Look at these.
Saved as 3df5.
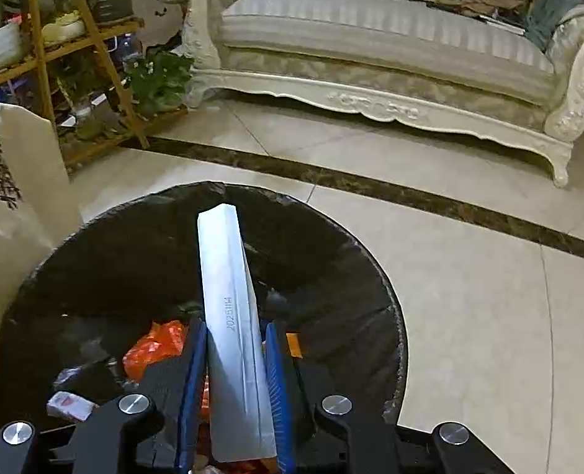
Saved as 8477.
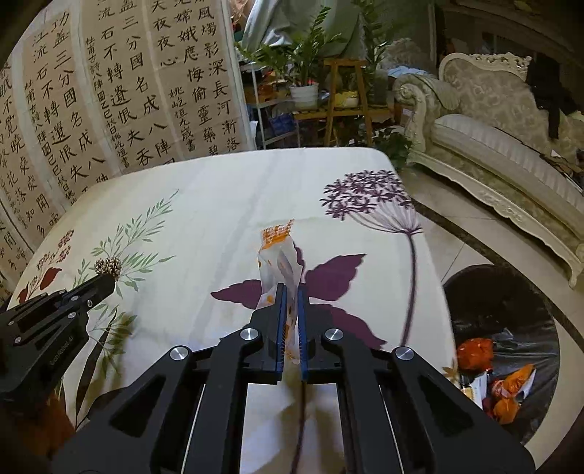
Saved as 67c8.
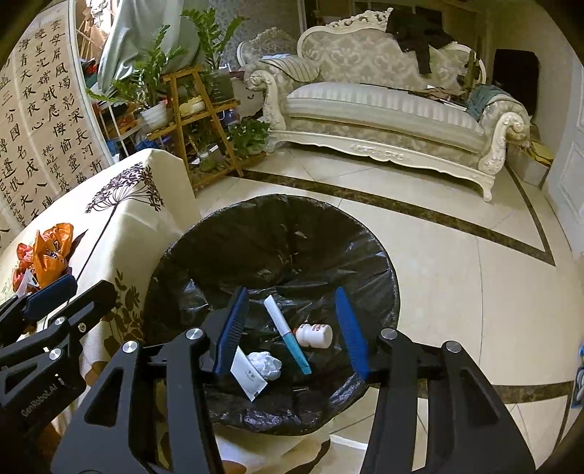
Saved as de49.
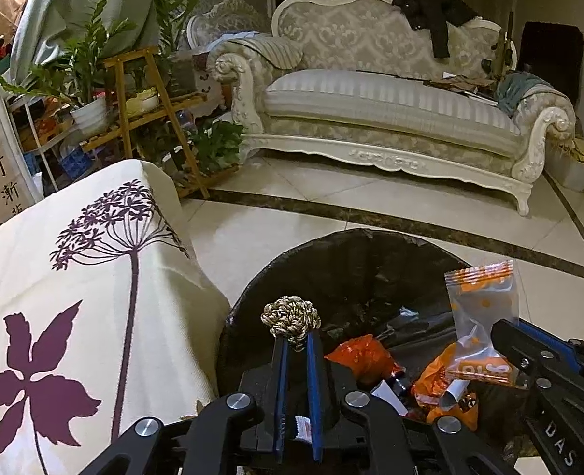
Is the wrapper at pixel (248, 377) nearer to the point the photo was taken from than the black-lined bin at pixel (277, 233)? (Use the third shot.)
Yep.
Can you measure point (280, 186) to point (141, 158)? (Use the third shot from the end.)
It's about 31.9 inches.
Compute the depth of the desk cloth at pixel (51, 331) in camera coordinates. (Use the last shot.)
5.6 inches from the camera.
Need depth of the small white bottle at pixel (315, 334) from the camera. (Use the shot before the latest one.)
Roughly 8.2 inches.
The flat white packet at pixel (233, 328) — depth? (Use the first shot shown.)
About 4.5 inches.
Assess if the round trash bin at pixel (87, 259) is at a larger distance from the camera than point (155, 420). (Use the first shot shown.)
Yep.
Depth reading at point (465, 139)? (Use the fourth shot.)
Close to 44.4 inches.
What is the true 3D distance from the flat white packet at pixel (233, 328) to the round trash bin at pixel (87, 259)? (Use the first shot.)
Approximately 8.7 inches.
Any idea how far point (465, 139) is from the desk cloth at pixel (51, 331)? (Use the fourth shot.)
The distance is about 57.5 inches.
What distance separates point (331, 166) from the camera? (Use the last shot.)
That's 61.2 inches.
